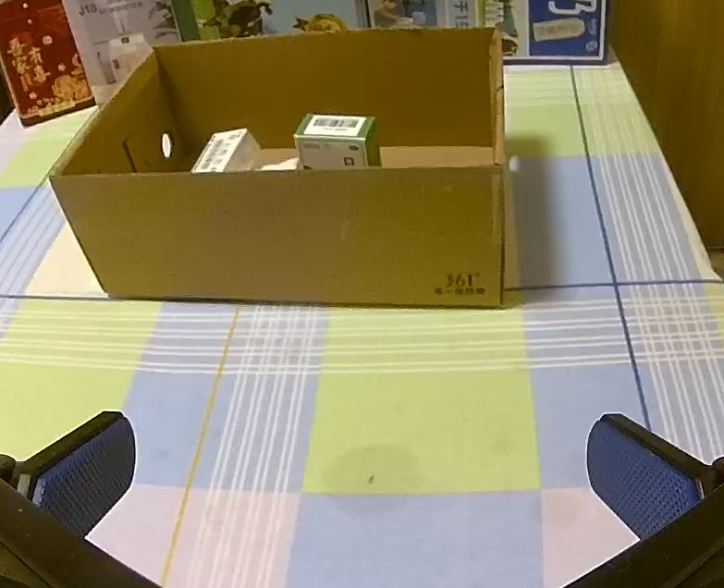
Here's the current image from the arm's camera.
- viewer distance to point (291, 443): 44.6 centimeters
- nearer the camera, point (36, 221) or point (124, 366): Point (124, 366)
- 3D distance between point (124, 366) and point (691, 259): 45.7 centimeters
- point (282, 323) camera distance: 52.6 centimeters
